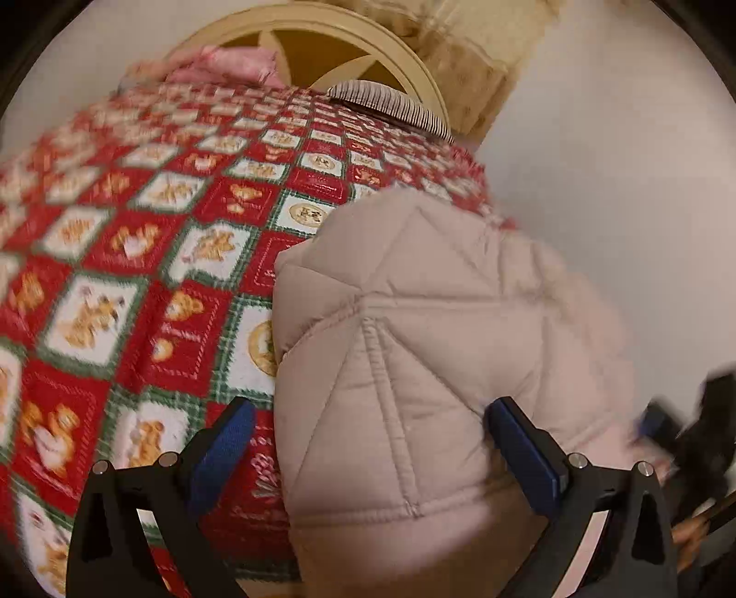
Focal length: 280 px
point (295,378) depth estimate: 12 centimetres
camera-to-point (194,365) distance: 16 centimetres
Euclidean point (530,485)–point (448,392): 5 centimetres
point (519,187) depth from viewpoint: 171 centimetres
deeper object, point (438,511) vs point (301,400): Point (301,400)
point (530,485) camera range: 7 centimetres
